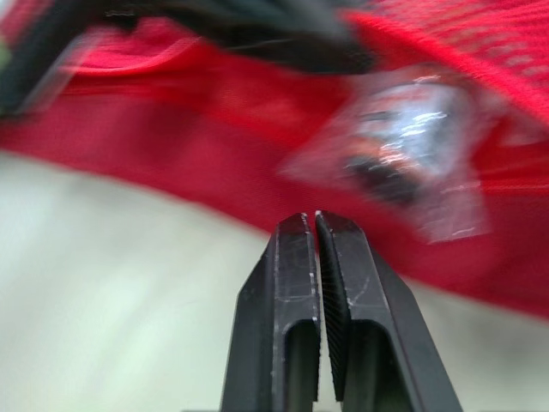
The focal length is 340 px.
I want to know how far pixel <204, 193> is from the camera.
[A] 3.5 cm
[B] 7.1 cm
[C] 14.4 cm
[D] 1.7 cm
C
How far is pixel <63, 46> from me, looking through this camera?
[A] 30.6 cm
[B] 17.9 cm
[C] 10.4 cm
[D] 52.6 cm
C
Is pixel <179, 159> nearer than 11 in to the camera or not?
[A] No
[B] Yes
B
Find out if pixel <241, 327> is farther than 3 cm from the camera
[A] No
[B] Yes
B
